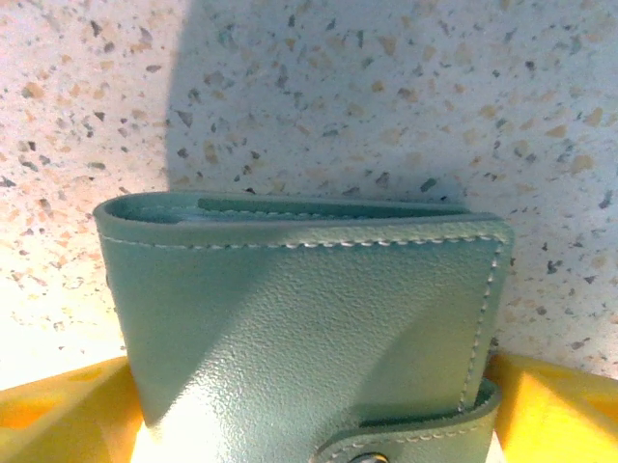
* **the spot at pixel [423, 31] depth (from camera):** 0.066 meters
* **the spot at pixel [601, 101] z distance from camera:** 0.069 meters
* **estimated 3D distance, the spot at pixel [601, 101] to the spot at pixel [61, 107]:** 0.104 meters
